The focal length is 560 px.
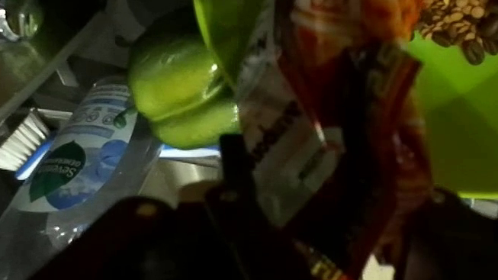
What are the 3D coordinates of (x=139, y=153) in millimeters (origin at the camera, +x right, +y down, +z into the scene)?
(-74, 9, 375)

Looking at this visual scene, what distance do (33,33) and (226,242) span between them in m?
0.19

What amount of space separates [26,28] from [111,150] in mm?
131

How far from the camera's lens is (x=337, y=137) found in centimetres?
14.6

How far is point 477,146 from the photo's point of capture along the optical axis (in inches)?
10.65

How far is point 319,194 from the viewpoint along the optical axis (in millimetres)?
146

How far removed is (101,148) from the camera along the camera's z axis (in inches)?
14.32

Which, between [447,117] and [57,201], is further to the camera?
[57,201]

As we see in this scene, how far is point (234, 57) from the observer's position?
24.0 centimetres

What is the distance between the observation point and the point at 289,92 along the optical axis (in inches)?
6.02

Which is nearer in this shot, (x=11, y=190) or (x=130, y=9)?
(x=130, y=9)

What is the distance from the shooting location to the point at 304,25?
0.499 feet

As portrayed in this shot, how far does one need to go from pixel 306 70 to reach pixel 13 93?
18.0cm

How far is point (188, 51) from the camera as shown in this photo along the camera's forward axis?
0.29 m

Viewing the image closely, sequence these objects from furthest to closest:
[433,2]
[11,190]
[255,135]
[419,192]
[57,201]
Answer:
[11,190] > [57,201] > [433,2] > [255,135] > [419,192]

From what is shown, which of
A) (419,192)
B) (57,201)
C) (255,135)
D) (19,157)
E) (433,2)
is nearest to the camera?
(419,192)

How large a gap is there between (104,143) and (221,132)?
0.10m

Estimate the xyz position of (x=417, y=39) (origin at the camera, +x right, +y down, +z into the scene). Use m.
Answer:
(0.086, -0.052, 0.294)

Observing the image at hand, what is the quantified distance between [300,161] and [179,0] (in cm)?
22.7

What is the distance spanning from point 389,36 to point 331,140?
31 mm

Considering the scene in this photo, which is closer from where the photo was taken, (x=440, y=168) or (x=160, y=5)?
(x=440, y=168)

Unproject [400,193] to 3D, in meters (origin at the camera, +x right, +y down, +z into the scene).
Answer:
(0.036, 0.013, 0.138)

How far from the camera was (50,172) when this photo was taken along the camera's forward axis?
358mm
